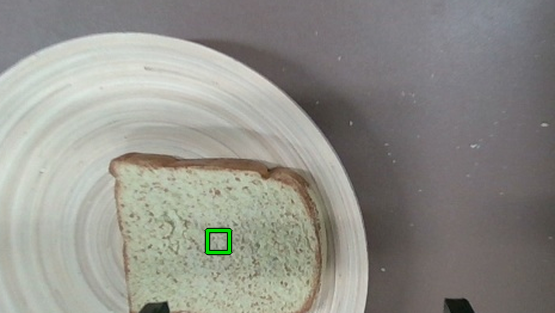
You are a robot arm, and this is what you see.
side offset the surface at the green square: left 7 cm
